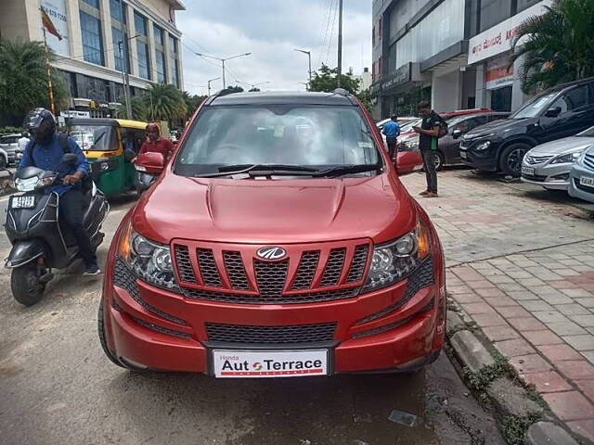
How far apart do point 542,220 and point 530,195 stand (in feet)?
7.92

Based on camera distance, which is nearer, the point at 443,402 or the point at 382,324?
the point at 382,324

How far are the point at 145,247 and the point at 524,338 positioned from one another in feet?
8.46

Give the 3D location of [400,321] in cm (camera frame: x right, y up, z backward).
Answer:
(51, -48, -245)

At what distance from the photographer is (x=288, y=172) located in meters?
3.24

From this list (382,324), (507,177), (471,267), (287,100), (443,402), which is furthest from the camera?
(507,177)

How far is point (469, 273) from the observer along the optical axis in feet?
15.9

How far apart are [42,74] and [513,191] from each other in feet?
100

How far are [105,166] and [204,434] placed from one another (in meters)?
7.85

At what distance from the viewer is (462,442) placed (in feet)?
8.48

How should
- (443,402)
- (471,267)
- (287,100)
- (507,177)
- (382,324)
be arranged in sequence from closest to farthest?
(382,324), (443,402), (287,100), (471,267), (507,177)

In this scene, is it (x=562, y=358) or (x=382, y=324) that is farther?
(x=562, y=358)

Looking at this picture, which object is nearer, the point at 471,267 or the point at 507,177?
the point at 471,267

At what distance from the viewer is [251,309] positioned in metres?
2.32

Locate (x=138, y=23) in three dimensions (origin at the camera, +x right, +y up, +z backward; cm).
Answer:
(-2096, 2636, -6656)

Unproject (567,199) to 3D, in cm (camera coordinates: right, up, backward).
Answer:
(467, 39, -868)

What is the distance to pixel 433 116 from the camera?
9.45 metres

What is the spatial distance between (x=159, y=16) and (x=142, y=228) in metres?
79.6

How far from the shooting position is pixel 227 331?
2.39 m

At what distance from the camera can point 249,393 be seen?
3021 mm

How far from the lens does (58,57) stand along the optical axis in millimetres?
43188

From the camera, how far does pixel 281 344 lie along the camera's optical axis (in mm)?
2373

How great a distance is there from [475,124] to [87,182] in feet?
38.0
